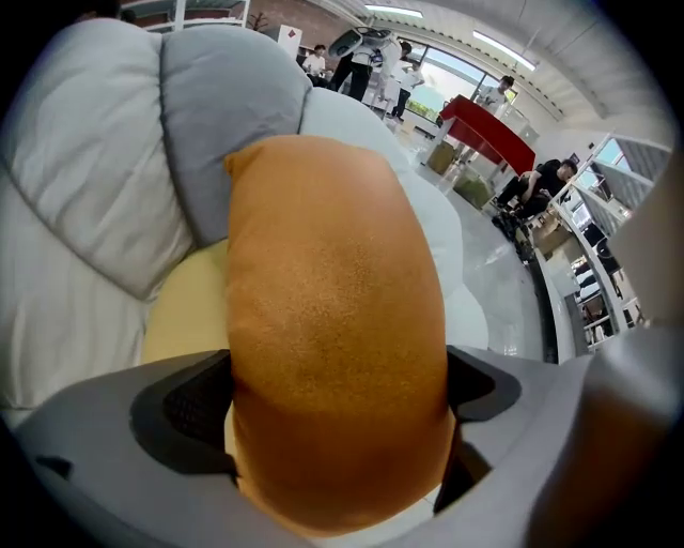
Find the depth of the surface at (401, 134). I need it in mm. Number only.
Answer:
2008
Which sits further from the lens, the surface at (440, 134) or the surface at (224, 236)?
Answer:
surface at (440, 134)
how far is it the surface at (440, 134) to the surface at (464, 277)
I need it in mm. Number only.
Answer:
1358
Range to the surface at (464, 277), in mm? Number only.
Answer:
637
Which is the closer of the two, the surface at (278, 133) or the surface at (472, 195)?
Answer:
surface at (278, 133)
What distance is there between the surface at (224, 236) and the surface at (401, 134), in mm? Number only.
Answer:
3019
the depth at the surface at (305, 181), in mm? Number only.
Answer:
106
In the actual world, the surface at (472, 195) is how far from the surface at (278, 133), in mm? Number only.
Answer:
1660
